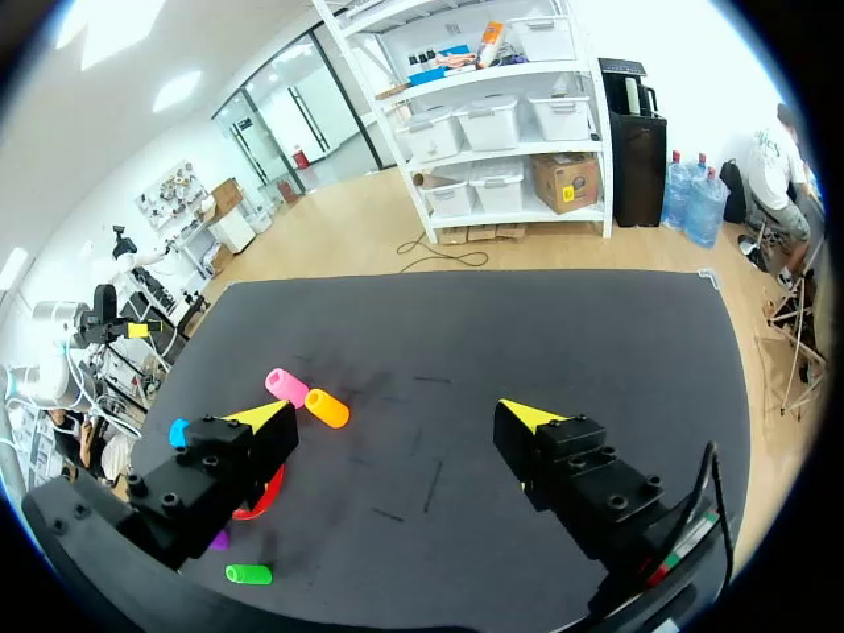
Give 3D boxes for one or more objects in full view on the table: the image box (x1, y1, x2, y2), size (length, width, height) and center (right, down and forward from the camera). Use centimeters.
- orange plastic cup: [305, 389, 351, 429], [3.0, 3.0, 5.1], [-10.6, 11.1, 30.3] cm

